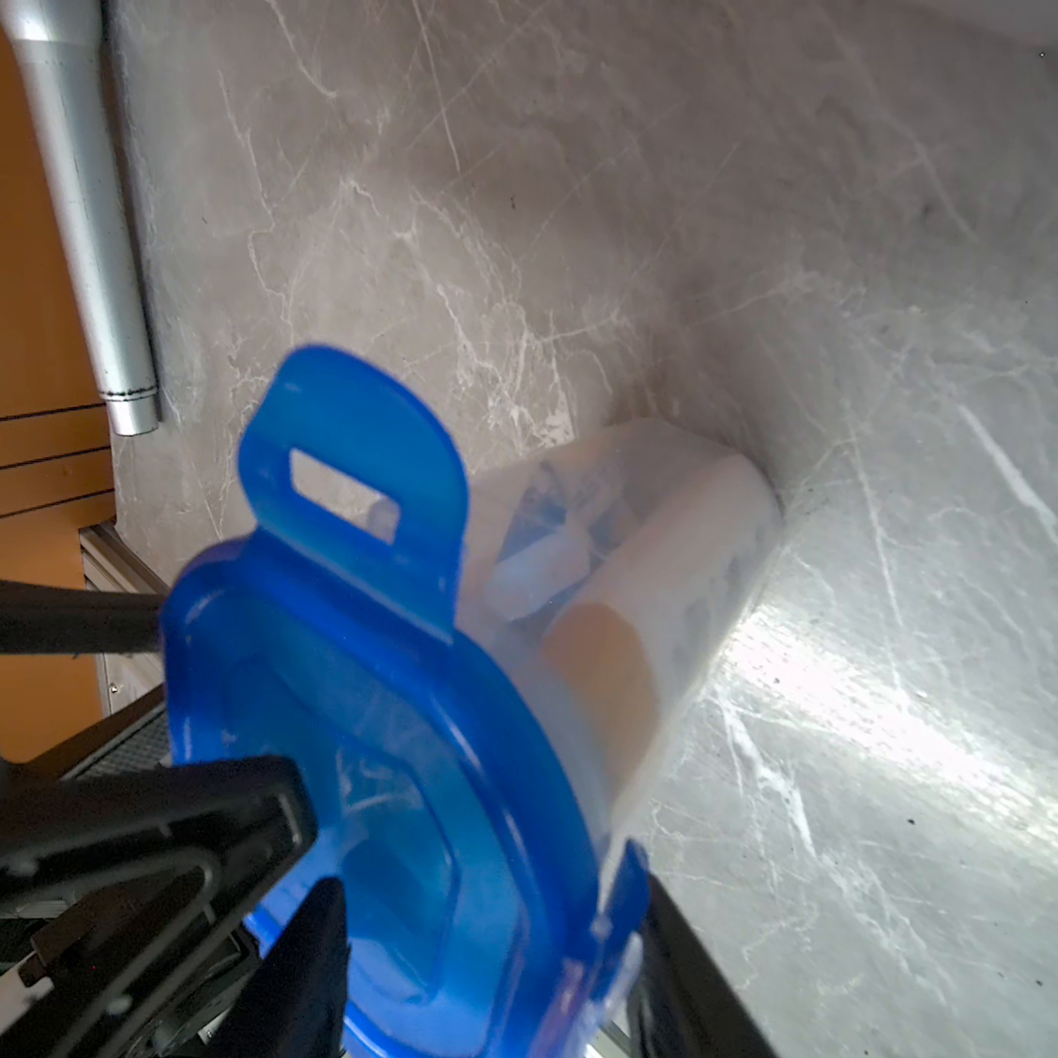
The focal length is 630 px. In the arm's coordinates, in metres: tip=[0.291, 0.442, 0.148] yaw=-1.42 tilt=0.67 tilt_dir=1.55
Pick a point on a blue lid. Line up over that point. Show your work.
Blue lid: pixel (469, 817)
Where the gripper would land: (488, 907)
Error right in the image ~ 0.006 m, after correcting for the viewing angle (in raw pixels, the point is left of the landing spot)
Error up in the image ~ 0.027 m
Image right, in the arm's axes = (cos(yaw), sin(yaw)) = (cos(-1.42), sin(-1.42)) = (0.150, -0.989)
Image up, in the arm's axes = (-sin(yaw), cos(yaw)) = (0.989, 0.150)
Move = error right * image right + error up * image up = 0.006 * (0.150, -0.989) + 0.027 * (0.989, 0.150) = (0.028, -0.002) m
New position = tip + move = (0.291, 0.442) + (0.028, -0.002) = (0.319, 0.440) m
Distance to move = sqrt(0.028**2 + (-0.002)**2) = 0.028 m
Already lined up (within 0.02 m)? 0.028 >= 0.02, so no
